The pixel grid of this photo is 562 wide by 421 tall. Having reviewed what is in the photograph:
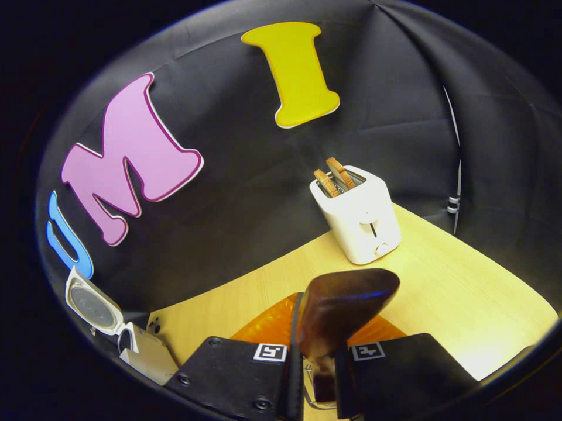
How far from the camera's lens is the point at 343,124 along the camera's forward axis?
387 millimetres

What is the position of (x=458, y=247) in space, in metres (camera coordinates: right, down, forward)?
(0.328, 0.077, 0.230)

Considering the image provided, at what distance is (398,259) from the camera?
30.7cm

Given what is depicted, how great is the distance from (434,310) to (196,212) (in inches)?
19.39

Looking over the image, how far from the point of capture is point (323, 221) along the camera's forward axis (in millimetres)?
512

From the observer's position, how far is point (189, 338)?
37.8 cm

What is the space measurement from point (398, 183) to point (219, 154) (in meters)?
0.452

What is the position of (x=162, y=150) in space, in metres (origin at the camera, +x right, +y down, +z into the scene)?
(-0.226, -0.125, 0.285)

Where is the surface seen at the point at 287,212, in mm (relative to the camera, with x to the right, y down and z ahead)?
(16, 6, 464)

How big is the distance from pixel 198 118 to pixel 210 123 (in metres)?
0.027

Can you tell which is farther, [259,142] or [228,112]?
[259,142]

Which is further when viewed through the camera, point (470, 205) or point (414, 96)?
point (470, 205)

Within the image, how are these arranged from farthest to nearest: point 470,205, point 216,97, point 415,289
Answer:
point 470,205
point 216,97
point 415,289

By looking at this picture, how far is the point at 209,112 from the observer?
0.288 m

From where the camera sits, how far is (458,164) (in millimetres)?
340

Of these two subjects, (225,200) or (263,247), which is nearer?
(225,200)

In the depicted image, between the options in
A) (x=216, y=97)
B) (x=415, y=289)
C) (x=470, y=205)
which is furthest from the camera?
(x=470, y=205)

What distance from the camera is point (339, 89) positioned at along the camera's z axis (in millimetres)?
335

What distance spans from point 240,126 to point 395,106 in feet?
1.176

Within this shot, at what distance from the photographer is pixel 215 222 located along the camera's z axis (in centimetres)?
41.5

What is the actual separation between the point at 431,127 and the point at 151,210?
0.694 m

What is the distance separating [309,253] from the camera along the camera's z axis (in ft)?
1.551

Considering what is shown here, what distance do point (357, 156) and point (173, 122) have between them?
42.5 centimetres
